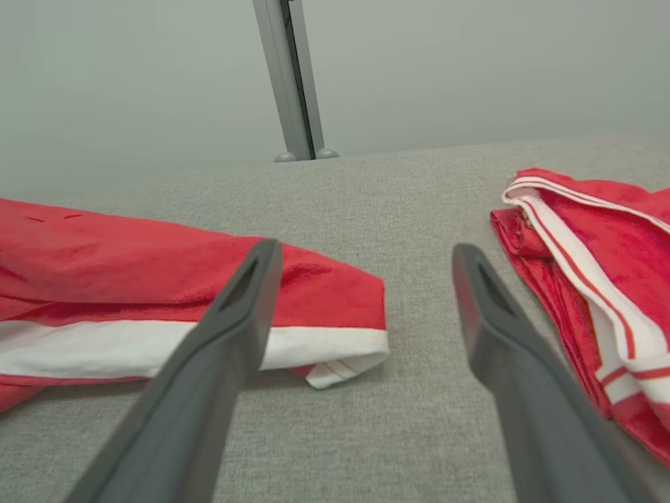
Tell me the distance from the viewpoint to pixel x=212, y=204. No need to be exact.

0.37 meters

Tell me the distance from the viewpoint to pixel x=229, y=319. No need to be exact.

0.08 meters

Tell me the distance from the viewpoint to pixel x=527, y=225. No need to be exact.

0.25 meters

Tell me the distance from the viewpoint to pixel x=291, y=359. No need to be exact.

0.19 meters

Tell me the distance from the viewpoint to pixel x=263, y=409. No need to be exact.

0.20 meters

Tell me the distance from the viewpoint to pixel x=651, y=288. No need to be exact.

0.20 meters

